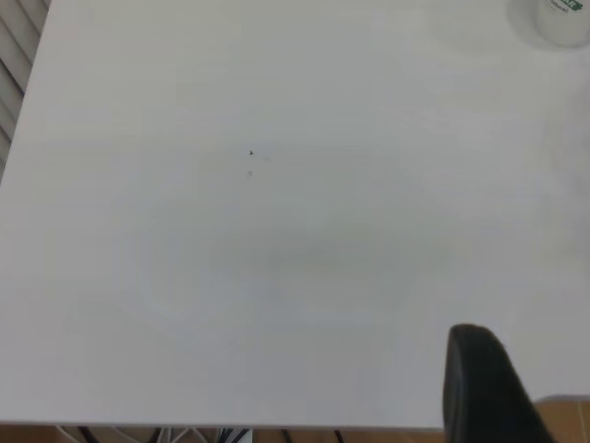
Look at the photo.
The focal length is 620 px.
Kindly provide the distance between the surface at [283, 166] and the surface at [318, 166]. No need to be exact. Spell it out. thirty-two millimetres
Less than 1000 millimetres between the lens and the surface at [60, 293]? yep
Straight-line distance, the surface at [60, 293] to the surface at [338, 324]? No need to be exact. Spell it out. two hundred twenty-nine millimetres
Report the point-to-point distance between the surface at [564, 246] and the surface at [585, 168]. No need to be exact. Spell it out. eighty-one millimetres
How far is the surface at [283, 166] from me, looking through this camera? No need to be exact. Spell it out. five hundred sixty-four millimetres
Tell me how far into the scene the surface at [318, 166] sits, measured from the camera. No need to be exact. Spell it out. five hundred sixty-two millimetres
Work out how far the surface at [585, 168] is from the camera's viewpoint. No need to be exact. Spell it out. five hundred forty-four millimetres
